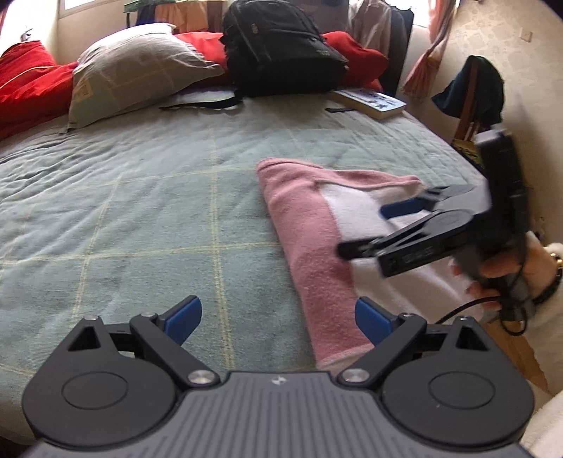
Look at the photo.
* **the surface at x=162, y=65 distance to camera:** 543 millimeters
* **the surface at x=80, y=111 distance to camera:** 485 millimeters
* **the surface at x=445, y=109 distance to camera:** 1046 millimeters
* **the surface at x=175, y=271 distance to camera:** 259 millimeters
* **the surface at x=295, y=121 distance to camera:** 556 millimeters
